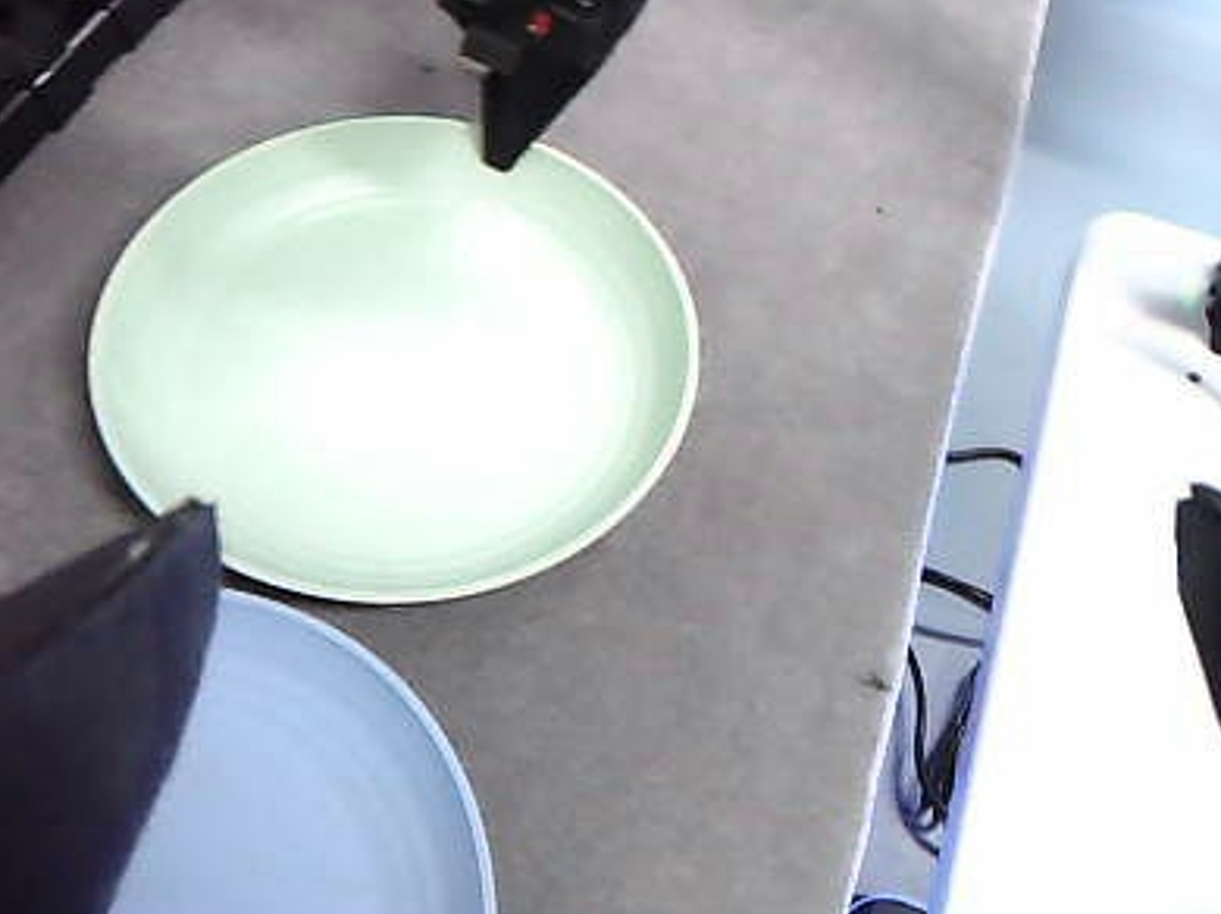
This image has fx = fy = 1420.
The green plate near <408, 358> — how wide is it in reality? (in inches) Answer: I'd estimate 8.0in.
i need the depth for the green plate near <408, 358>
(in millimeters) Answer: Maybe 505mm.
